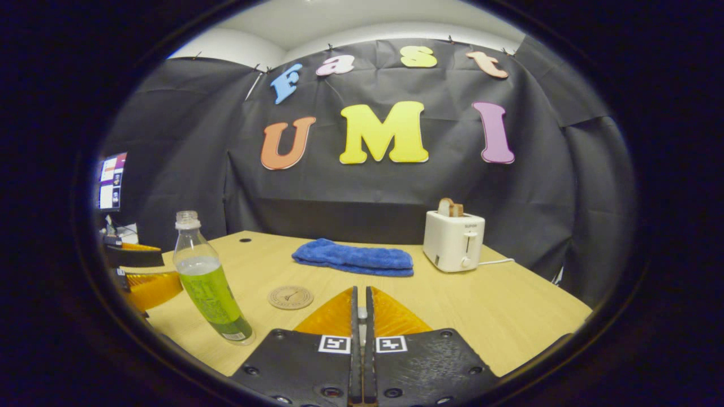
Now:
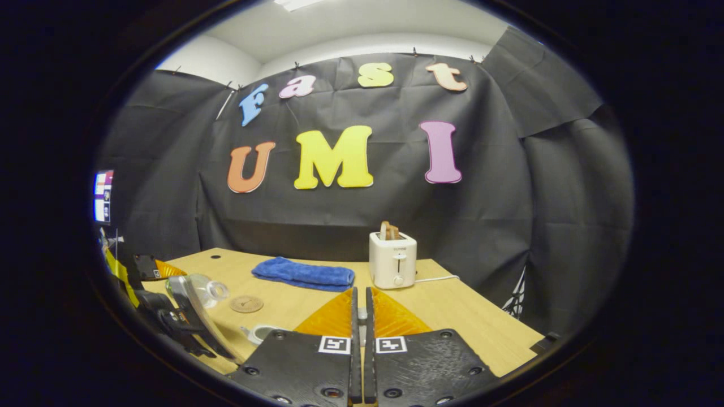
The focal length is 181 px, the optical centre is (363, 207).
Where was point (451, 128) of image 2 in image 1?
[501, 110]
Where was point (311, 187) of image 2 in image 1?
[359, 162]
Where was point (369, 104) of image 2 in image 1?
[416, 82]
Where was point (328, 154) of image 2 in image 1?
[378, 128]
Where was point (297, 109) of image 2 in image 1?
[339, 85]
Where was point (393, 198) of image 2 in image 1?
[449, 175]
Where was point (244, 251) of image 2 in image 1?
[278, 234]
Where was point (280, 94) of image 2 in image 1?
[317, 72]
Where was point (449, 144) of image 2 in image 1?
[502, 125]
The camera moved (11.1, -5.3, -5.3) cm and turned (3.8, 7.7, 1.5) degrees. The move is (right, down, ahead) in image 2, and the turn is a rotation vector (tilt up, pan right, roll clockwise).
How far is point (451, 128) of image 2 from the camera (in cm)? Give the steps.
Same point in image 1: (501, 110)
Lens distortion: too large to triangulate
Depth by eye: about 61.7 cm
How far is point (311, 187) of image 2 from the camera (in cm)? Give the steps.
Same point in image 1: (359, 162)
Lens distortion: too large to triangulate
Depth by eye: about 73.8 cm
